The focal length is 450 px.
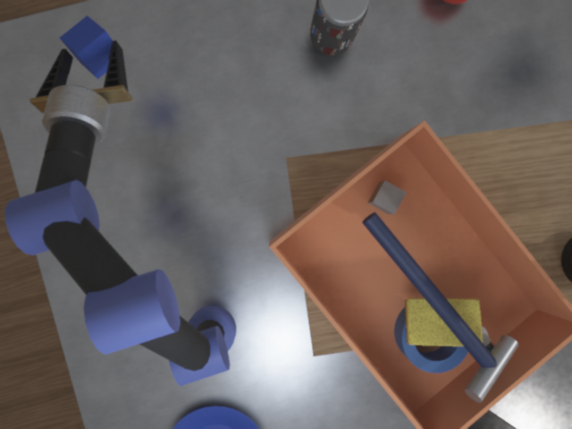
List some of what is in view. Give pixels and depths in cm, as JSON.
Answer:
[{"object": "sponge", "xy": [433, 326], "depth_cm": 71.0}, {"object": "hammer", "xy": [446, 313], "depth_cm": 66.6}, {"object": "cube", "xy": [387, 197], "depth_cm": 75.6}, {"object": "block", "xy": [89, 46], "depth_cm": 56.4}]

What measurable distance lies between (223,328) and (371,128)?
1.402 ft

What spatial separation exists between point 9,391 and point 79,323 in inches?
44.57

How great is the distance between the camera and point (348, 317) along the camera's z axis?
2.608 ft

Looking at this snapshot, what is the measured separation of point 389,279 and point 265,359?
0.257 meters

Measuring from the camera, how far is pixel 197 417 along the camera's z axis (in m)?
0.773

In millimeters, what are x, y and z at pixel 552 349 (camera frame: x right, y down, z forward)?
(406, 205, 692)

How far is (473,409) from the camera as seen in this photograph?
69.9cm

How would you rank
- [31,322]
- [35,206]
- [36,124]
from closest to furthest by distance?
[35,206] < [36,124] < [31,322]

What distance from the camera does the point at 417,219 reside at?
2.624ft

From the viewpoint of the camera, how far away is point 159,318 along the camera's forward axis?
0.415m

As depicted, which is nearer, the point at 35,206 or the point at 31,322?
the point at 35,206

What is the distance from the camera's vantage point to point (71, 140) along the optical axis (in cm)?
50.8

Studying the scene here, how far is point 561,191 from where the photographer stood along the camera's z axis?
813 mm

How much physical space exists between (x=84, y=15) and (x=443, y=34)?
0.627 m

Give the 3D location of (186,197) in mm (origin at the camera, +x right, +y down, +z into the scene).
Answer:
(-173, -29, 788)

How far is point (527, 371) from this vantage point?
68.8cm

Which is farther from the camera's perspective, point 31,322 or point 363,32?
point 31,322
